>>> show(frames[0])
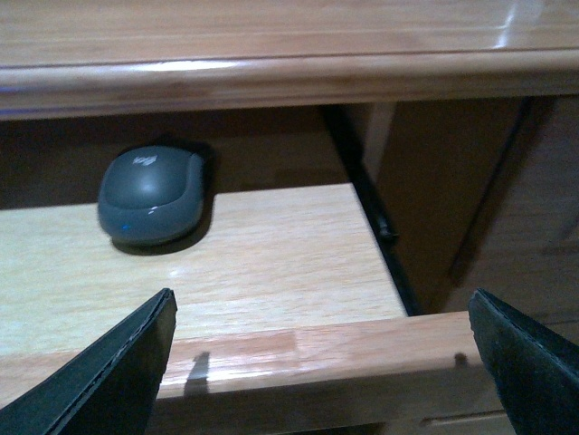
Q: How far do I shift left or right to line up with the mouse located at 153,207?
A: left: 8cm
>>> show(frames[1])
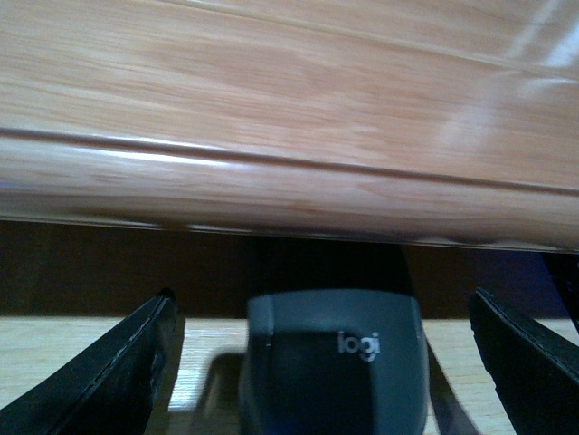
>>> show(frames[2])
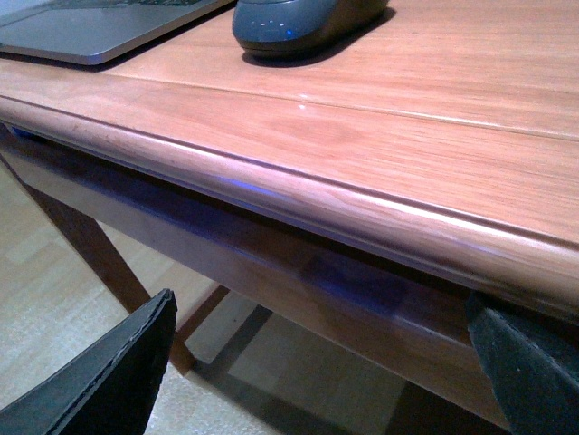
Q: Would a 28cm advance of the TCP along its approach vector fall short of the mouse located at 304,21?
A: nope
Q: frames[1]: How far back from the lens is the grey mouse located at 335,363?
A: 9cm
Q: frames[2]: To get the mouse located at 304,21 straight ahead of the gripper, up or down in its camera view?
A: up
